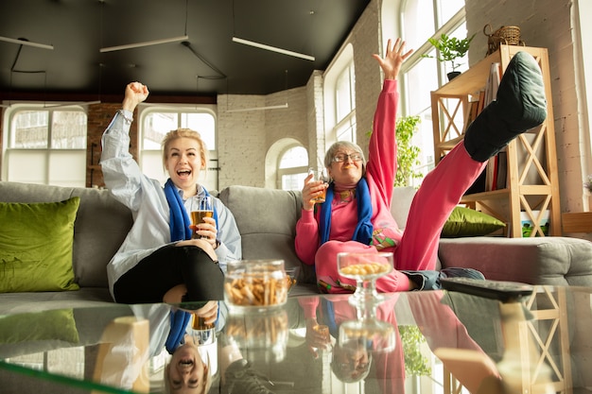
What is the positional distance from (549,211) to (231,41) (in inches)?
226

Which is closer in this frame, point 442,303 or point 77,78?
point 442,303

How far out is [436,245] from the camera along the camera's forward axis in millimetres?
1742

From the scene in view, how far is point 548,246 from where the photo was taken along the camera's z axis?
1459mm

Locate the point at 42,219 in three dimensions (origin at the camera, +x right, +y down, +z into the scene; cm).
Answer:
(-105, 9, 173)

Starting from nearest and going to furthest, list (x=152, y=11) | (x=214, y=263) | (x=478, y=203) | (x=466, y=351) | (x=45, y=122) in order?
1. (x=466, y=351)
2. (x=214, y=263)
3. (x=478, y=203)
4. (x=152, y=11)
5. (x=45, y=122)

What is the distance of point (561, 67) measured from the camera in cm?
243

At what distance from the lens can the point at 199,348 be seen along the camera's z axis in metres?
0.62

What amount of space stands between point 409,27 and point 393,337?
203 inches

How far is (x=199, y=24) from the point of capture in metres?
6.32

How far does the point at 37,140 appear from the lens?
905cm

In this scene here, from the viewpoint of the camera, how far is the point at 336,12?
5988 mm

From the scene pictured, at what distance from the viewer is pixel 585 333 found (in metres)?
0.71

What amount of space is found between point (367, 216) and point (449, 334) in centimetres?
114

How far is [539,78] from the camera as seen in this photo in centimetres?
134

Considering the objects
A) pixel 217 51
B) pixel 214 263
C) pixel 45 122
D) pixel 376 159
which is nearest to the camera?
pixel 214 263

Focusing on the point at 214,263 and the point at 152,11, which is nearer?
the point at 214,263

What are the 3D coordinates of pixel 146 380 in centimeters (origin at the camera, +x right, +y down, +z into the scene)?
(-17, 21, 47)

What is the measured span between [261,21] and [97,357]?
20.8 ft

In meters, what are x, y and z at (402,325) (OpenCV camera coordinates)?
(0.20, 0.24, 0.77)

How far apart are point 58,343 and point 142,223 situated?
1120 millimetres

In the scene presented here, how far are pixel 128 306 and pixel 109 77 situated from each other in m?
8.33

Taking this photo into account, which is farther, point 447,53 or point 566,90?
point 447,53
